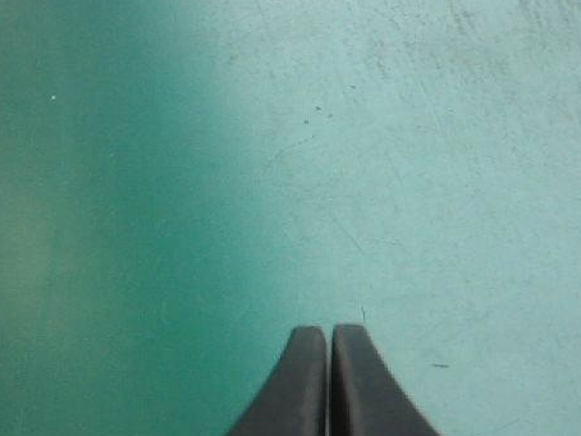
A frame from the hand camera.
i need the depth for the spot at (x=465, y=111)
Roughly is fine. Approximately 16 inches.
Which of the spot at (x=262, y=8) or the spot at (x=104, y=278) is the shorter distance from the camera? Going with the spot at (x=104, y=278).
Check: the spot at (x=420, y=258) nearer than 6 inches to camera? nope
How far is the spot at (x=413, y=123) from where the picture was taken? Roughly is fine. It's 16 inches away.
